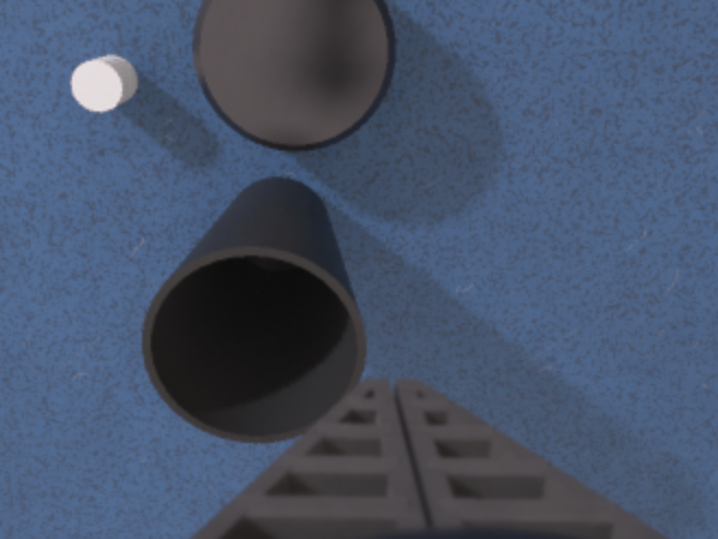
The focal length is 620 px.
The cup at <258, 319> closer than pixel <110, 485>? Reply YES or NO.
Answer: YES.
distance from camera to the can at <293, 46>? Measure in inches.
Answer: 9.5
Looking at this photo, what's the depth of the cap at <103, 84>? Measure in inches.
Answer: 10.0
